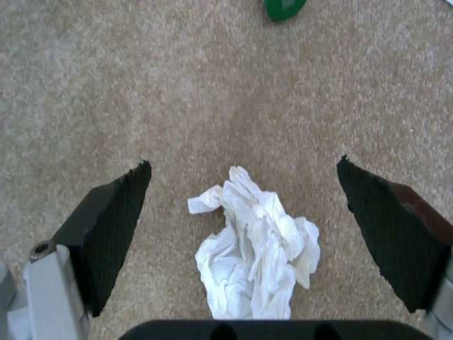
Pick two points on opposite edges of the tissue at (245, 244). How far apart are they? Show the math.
Real span ≈ 8.6 cm
Opposite edges: (197, 251), (318, 234)
Apparent span = √((318 − 197)² + (251 − 234)²) = 122 px
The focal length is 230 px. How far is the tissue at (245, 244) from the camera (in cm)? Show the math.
Distance from the camera = focal length × real span ÷ apparent span = 230 × 8.6 ÷ 122 = 16.2 cm
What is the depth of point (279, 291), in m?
0.147
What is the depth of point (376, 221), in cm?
9.6
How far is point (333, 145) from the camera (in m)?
0.200
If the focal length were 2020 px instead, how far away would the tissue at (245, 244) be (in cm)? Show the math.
Distance from the camera = focal length × real span ÷ apparent span = 2020 × 8.6 ÷ 122 = 142.4 cm
